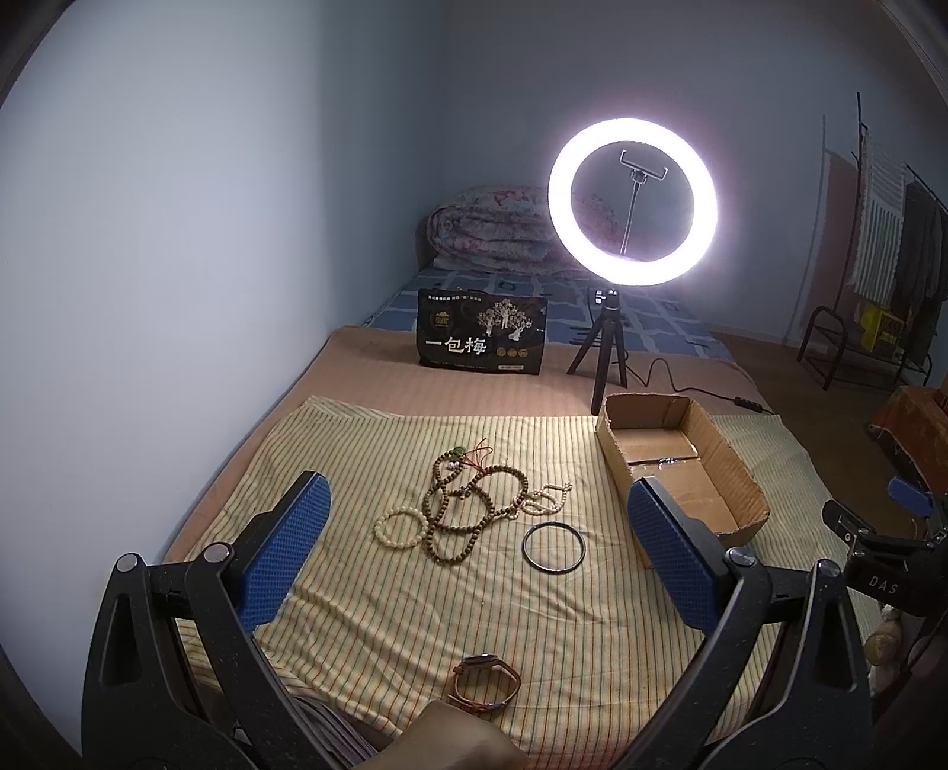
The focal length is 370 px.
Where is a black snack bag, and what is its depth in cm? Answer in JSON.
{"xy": [468, 330], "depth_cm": 65.0}
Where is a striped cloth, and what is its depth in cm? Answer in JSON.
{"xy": [370, 632], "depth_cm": 26.7}
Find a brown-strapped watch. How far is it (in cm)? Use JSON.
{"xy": [475, 661], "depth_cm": 23.7}
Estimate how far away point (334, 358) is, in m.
0.693
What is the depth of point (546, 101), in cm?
131.5
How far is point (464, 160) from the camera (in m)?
1.527
